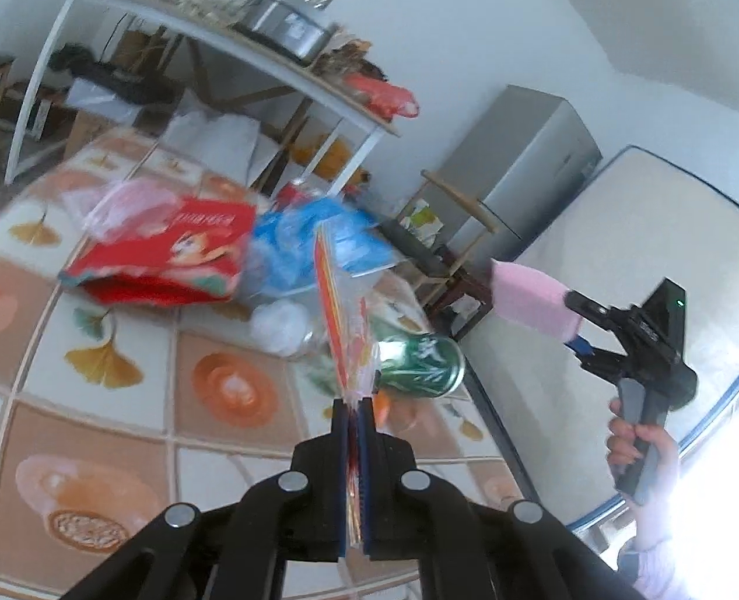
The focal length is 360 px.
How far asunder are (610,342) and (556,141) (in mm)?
1211

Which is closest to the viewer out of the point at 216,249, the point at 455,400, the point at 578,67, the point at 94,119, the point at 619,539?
the point at 216,249

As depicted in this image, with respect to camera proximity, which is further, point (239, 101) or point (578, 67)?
point (578, 67)

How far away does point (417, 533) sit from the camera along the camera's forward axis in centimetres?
6.4

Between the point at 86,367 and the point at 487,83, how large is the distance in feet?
8.842

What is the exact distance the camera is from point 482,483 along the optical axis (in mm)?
340

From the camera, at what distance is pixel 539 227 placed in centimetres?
211.6

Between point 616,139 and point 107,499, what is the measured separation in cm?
366.2

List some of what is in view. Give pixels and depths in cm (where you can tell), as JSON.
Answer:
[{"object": "green can", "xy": [422, 367], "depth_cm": 34.6}, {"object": "red packet", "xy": [170, 252], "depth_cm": 26.6}, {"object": "blue bag", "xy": [306, 241]}, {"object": "clear plastic wrapper", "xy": [347, 311]}, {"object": "flowered tablecloth", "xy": [55, 389], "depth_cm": 13.8}]

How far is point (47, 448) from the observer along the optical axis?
4.42 inches

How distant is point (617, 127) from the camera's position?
2352 mm

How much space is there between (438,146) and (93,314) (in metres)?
2.504

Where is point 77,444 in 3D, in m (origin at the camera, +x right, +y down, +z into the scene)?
(-0.150, 0.072, 0.128)

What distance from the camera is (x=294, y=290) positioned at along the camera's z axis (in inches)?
11.18

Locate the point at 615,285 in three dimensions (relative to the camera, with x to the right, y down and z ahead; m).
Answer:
(1.255, -0.098, 1.517)

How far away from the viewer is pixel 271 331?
0.256 m

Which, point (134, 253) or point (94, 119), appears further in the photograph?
point (94, 119)

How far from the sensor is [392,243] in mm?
1297
